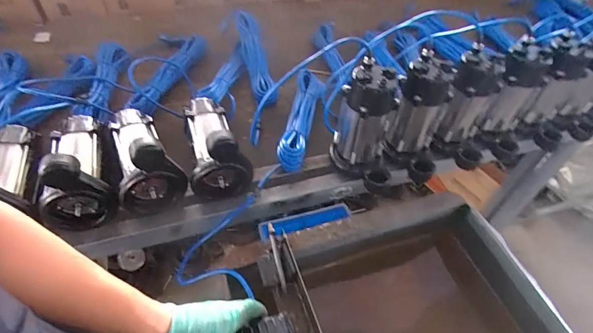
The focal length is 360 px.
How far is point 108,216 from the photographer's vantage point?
2.243 feet

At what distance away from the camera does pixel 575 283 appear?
5.327ft

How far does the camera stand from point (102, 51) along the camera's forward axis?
0.922m

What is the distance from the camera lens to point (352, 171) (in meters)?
0.802

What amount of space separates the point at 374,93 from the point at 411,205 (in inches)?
10.59

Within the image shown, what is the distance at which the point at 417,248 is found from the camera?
0.861m

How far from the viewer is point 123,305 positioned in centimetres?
39.9

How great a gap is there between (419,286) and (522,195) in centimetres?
48.3

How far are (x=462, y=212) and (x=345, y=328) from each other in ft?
1.796

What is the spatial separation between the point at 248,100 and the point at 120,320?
0.680 meters

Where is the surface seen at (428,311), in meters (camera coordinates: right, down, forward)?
(0.406, 0.447, 1.096)

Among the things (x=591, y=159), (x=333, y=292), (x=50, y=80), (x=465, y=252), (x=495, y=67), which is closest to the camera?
(x=495, y=67)

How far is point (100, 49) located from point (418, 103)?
0.801 m

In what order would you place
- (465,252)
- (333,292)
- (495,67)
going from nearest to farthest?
(495,67) → (465,252) → (333,292)

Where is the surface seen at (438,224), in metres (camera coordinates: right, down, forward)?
(0.326, 0.133, 0.813)

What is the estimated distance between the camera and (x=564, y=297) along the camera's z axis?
162.5 centimetres

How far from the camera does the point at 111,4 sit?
116.0cm

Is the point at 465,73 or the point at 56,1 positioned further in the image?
the point at 56,1

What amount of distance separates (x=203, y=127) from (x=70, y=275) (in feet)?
1.465

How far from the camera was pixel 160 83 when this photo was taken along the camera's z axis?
3.120 feet

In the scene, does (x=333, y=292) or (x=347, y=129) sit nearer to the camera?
(x=347, y=129)

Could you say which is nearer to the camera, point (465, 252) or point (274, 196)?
point (274, 196)

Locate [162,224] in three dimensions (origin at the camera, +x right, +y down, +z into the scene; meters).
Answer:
(-0.265, 0.114, 0.701)
